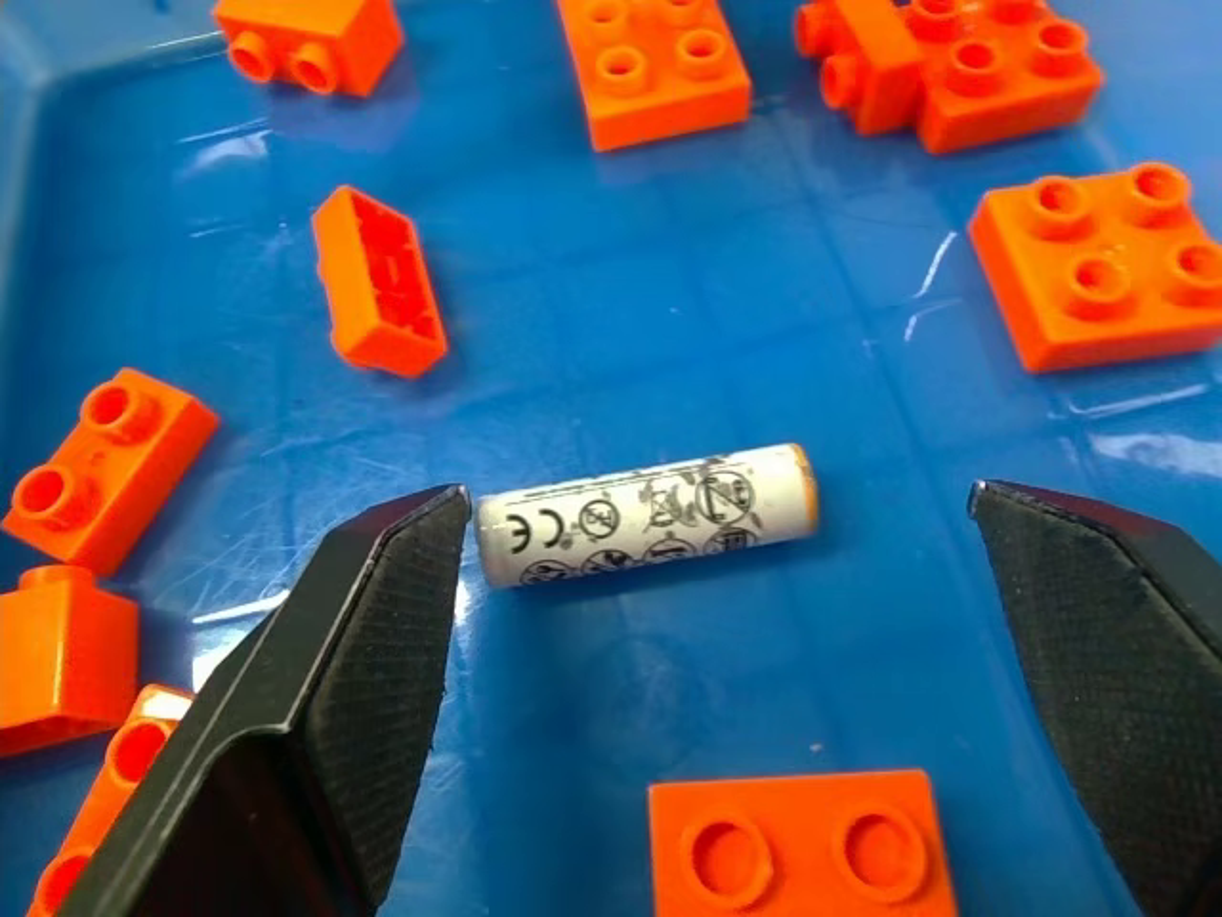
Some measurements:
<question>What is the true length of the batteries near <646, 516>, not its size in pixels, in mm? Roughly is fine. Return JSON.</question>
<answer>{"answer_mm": 49}</answer>
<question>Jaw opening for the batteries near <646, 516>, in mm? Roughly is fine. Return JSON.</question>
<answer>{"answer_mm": 14}</answer>
